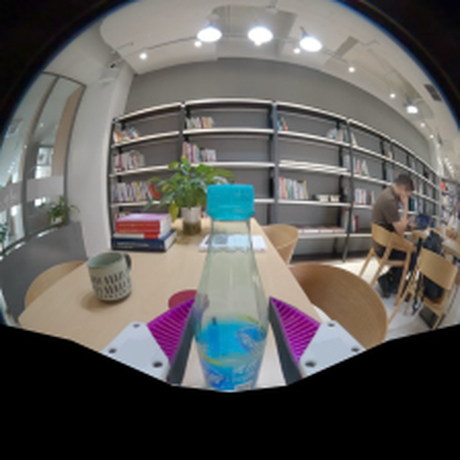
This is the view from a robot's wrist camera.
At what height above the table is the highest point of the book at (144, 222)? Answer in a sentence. It reaches 12.3 centimetres.
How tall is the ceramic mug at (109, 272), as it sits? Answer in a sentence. It stands 9.1 centimetres high.
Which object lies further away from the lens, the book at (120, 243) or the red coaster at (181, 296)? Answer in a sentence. The book, it's more distant.
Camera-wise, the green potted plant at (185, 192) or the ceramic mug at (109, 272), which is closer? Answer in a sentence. The ceramic mug is nearer the lens.
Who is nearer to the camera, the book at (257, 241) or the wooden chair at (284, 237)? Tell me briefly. The book, it seems.
